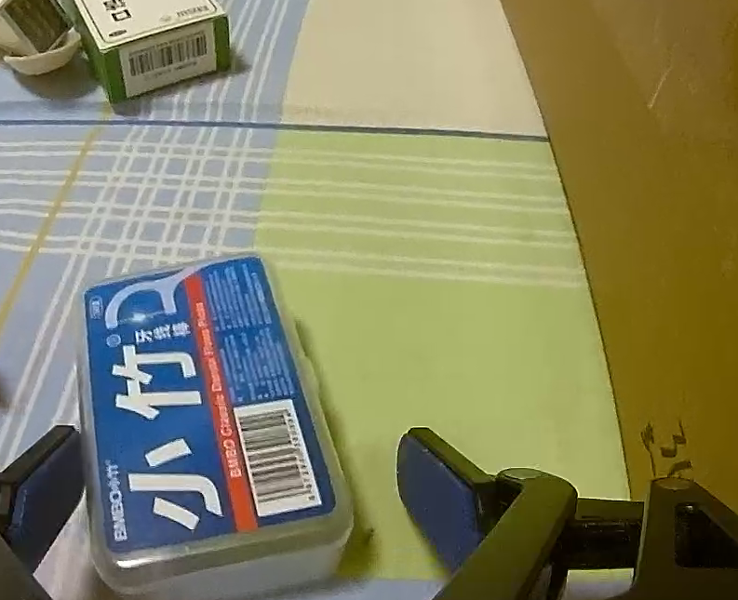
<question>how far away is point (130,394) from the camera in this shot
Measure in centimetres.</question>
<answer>13.4 cm.</answer>
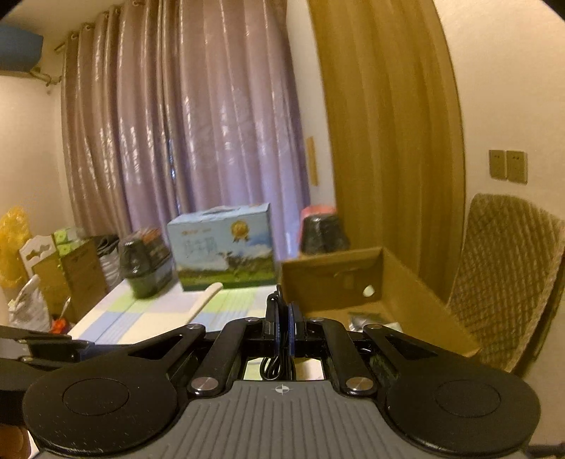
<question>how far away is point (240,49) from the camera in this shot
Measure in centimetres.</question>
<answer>131.2 cm.</answer>
